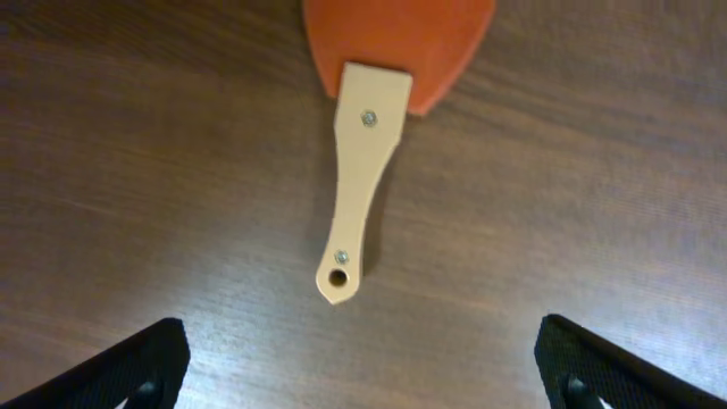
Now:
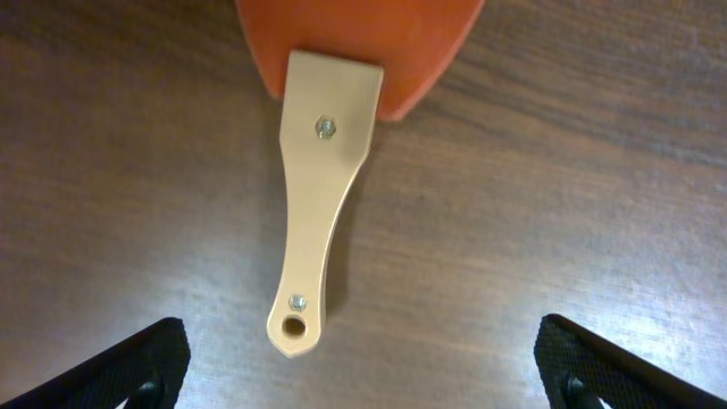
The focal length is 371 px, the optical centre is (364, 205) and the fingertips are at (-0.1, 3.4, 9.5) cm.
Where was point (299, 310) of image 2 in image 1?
[342, 263]
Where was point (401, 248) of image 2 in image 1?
[423, 217]
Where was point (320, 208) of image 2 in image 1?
[362, 180]
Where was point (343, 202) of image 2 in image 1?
[380, 177]
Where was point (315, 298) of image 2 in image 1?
[355, 253]
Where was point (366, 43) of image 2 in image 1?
[400, 57]
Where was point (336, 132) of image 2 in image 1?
[376, 122]
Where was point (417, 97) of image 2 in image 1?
[436, 96]
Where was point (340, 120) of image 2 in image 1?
[379, 114]
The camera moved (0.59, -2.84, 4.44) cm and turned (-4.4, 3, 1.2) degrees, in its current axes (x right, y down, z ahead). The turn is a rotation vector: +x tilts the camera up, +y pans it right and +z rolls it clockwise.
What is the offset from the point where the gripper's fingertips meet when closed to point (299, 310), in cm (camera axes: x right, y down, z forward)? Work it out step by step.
Match in image 1: (342, 263)
Lens distortion: small
Corrected for the turn = (342, 263) rotated by (4.4, -3, -1.2) degrees = (324, 235)
Parallax in y = 235 - 310 = -75 px
Pixels from centre = 235 - 205 = 30 px
Depth = (focal length * move down - pixels from centre * move ahead) / parallax = (371 * (-2.84) - 30 * 4.44) / (-75) = (-1053.64 - 133.2) / (-75) = -1186.84 / (-75) = 15.8 cm
Right of the camera = (x - centre x) * depth / focal length = (299 - 364) * 15.8 / 371 = -2.8 cm
Down from the camera = (y - centre y) * depth / focal length = (310 - 205) * 15.8 / 371 = 4.5 cm
From the fingertips = (right, down, depth) - fingertips = (-2.8, 4.5, 15.8) - (-0.1, 3.4, 9.5) = (-2.7, 1.1, 6.3) cm
Between the fingers? no
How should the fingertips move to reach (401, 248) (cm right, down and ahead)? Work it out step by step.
Match in image 1: (423, 217)
Lens distortion: small
Corrected for the turn = (423, 217) rotated by (4.4, -3, -1.2) degrees = (403, 187)
Parallax in y = 187 - 248 = -61 px
Pixels from centre = 187 - 205 = -18 px
Depth = (focal length * move down - pixels from centre * move ahead) / parallax = (371 * (-2.84) - (-18) * 4.44) / (-61) = (-1053.64 - (-79.92)) / (-61) = -973.72 / (-61) = 16.0 cm
Right of the camera = (x - centre x) * depth / focal length = (401 - 364) * 16.0 / 371 = 1.6 cm
Down from the camera = (y - centre y) * depth / focal length = (248 - 205) * 16.0 / 371 = 1.9 cm
From the fingertips = (right, down, depth) - fingertips = (1.6, 1.9, 16.0) - (-0.1, 3.4, 9.5) = (1.7, -1.5, 6.5) cm
Between the fingers? no
